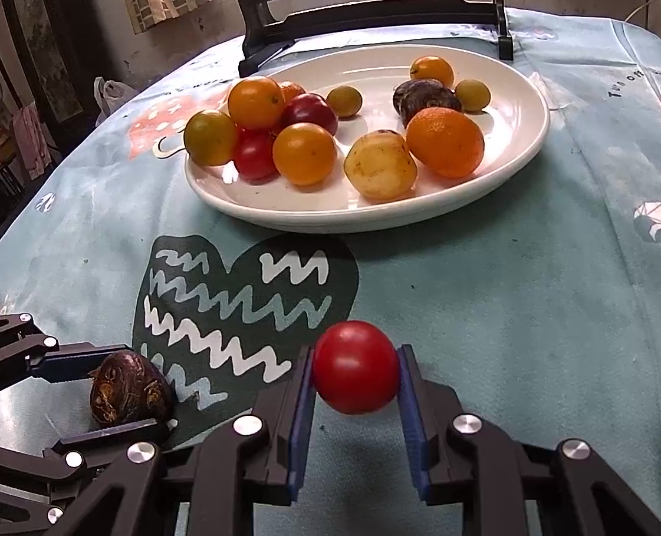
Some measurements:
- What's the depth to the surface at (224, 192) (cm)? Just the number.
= 22.3
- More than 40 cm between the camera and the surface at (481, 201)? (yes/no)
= No.
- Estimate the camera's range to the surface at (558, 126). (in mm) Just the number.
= 208
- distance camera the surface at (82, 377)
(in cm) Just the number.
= 15.4
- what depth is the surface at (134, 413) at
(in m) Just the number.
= 0.136
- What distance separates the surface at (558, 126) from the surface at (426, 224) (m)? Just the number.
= 0.139
